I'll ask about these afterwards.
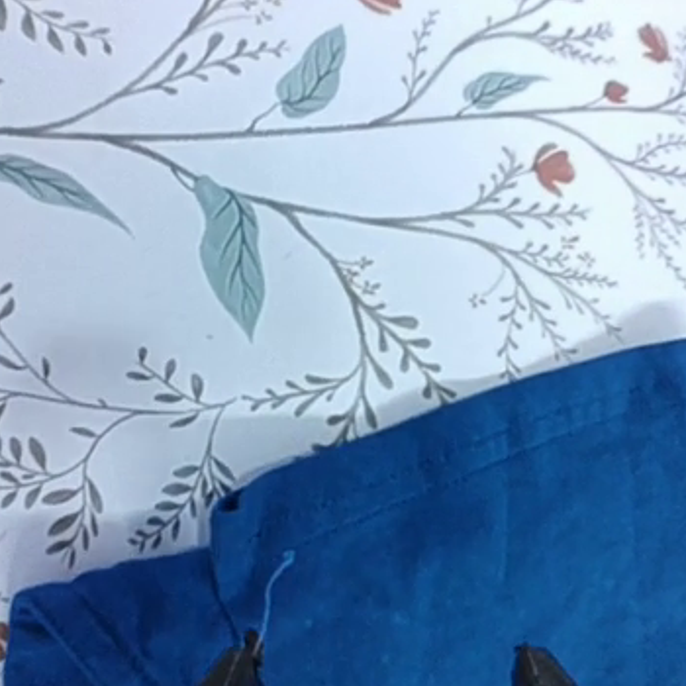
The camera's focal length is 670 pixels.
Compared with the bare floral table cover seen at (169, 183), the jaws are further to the right in the image.
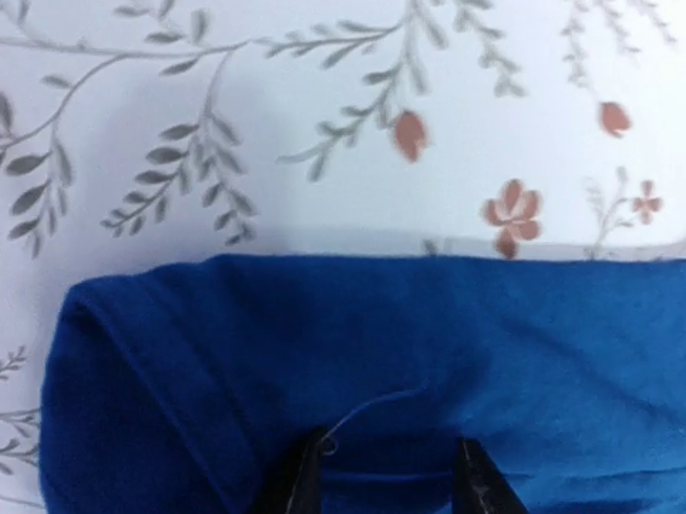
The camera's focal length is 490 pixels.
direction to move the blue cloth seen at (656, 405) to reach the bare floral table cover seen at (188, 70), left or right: left
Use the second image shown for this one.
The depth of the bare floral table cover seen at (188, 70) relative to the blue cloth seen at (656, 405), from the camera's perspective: closer.
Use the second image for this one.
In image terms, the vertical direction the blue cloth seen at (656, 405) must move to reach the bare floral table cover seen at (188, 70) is up.
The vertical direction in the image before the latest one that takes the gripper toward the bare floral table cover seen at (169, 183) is up.
